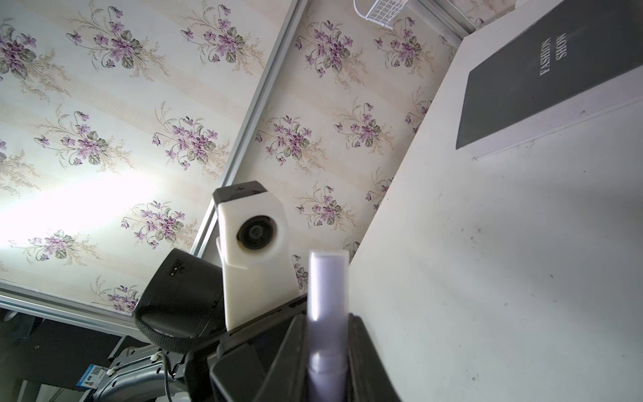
The surface at (425, 39) appears at a camera distance of 59.7 centimetres.
As far as I can tell, the surface at (542, 322) is 22.9 centimetres from the camera.
Of the surface at (439, 183) and the surface at (466, 63), the camera is closer to the surface at (439, 183).
Along the optical axis, the surface at (175, 32) is offset behind the surface at (142, 348) by 19.9 centimetres.
Along the camera's viewing axis, the surface at (342, 57) is 57.3 centimetres out.
A straight line from the surface at (425, 39) to the surface at (542, 322) would be 63.4 centimetres long.
